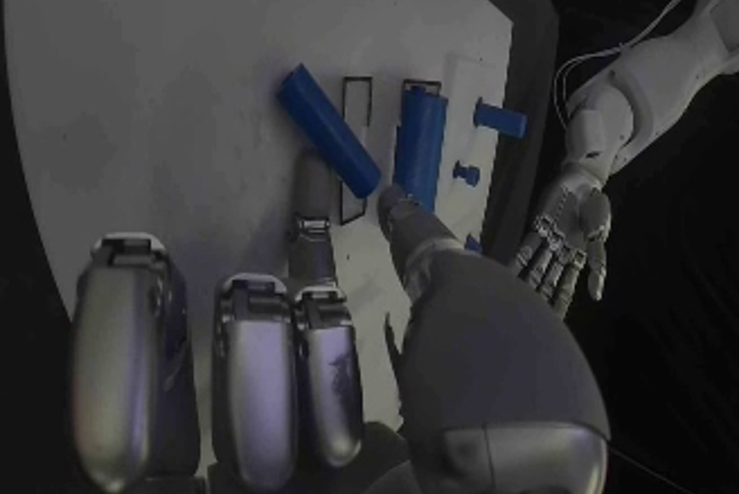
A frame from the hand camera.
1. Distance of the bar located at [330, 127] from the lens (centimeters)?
12 cm
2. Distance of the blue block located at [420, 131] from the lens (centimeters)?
16 cm
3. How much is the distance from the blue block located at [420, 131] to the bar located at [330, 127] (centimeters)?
6 cm
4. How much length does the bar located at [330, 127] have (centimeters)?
6 cm
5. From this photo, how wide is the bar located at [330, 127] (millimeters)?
17 mm
